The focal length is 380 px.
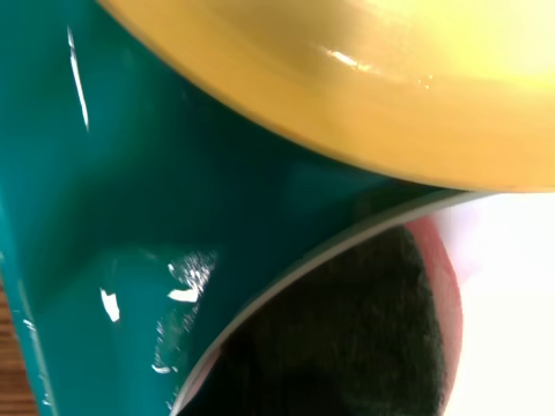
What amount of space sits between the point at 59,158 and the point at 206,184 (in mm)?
35

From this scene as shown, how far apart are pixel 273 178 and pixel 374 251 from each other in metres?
0.029

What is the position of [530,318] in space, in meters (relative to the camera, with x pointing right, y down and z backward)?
(0.071, 0.031, -0.106)

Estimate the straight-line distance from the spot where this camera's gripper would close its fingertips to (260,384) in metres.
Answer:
0.014

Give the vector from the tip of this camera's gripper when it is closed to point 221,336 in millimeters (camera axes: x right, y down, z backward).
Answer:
(-10, -3, 6)

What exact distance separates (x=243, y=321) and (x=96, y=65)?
0.217 feet

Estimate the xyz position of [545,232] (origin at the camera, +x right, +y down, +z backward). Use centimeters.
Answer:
(6.7, 0.6, -9.5)

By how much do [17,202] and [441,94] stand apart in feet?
0.340

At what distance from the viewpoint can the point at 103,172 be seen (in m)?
0.089

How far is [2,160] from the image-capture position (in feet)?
0.284

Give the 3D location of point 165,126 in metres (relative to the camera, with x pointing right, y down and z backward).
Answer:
(-0.026, -0.019, -0.085)

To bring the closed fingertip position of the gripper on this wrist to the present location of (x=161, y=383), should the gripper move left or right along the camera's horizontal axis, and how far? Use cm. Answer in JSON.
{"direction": "left", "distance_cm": 3.1}

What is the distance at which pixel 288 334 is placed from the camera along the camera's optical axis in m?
0.087

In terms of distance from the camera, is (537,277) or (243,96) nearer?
(243,96)

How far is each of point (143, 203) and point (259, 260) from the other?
0.106 ft

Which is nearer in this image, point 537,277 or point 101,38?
point 101,38

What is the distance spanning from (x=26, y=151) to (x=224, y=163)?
47 mm

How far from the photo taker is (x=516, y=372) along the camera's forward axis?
0.113 metres

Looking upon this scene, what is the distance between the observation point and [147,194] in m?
0.091

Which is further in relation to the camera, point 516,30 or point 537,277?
point 537,277

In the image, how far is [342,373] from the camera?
87 mm

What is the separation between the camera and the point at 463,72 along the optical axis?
0.274ft

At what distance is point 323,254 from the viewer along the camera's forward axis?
0.286 ft

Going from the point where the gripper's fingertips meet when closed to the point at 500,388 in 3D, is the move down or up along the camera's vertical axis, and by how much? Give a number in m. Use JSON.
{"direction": "down", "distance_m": 0.021}

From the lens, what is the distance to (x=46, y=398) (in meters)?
0.109
